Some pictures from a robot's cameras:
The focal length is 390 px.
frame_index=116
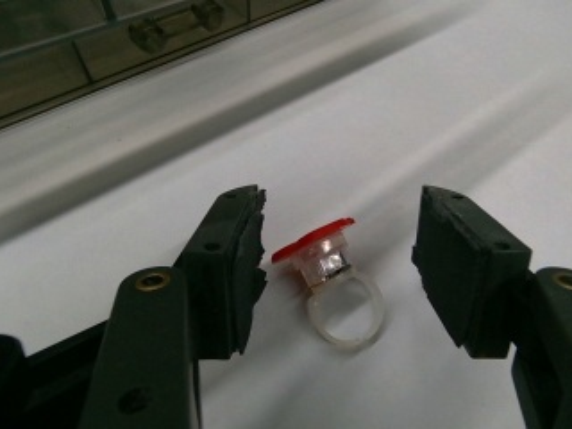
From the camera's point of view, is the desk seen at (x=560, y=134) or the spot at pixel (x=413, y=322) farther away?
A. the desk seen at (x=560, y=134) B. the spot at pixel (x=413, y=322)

A

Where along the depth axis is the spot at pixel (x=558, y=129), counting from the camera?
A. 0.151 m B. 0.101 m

A

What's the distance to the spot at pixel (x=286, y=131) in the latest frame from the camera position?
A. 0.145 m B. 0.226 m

A

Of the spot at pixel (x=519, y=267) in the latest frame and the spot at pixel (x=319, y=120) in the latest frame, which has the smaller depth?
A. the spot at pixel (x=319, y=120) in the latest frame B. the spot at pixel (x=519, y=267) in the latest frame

B

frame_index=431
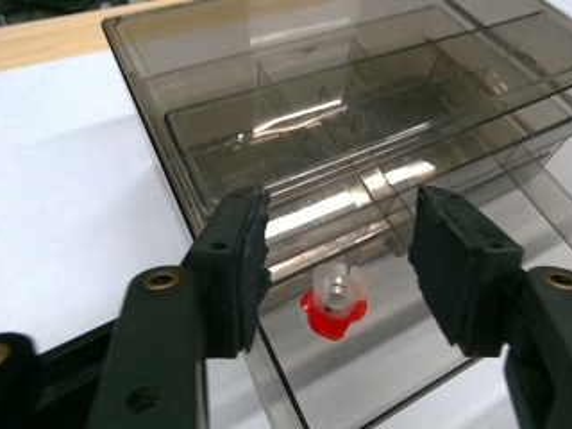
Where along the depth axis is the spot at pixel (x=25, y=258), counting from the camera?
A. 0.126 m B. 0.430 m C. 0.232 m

C

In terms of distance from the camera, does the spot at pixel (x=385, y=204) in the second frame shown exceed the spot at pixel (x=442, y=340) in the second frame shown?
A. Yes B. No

B

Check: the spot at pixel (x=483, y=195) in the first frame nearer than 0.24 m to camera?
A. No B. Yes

B

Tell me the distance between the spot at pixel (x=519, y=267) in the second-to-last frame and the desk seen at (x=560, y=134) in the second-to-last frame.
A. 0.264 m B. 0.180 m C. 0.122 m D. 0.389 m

C

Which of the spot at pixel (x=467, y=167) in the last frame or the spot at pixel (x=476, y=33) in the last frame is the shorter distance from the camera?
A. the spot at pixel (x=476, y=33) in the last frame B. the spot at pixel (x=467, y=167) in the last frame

B

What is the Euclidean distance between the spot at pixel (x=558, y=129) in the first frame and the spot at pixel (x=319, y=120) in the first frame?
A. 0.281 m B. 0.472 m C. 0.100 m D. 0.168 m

C

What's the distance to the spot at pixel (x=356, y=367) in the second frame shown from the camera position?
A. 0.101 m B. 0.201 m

B

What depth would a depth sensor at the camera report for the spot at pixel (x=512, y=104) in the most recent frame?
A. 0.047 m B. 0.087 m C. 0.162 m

C

